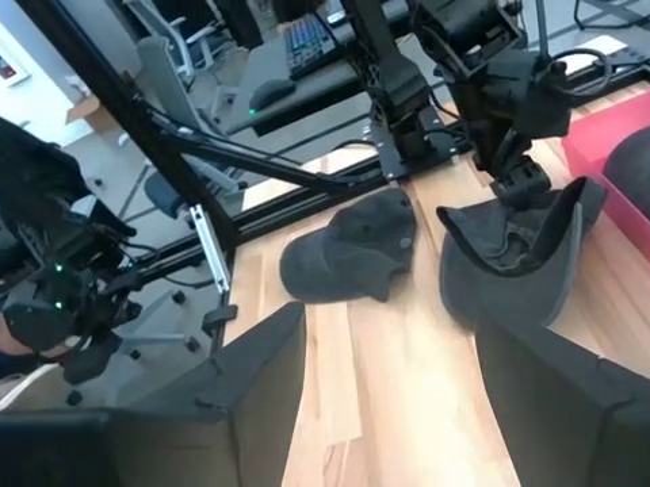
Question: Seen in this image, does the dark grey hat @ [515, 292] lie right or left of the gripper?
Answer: Right.

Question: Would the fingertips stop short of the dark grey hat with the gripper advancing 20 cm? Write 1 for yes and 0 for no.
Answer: 1

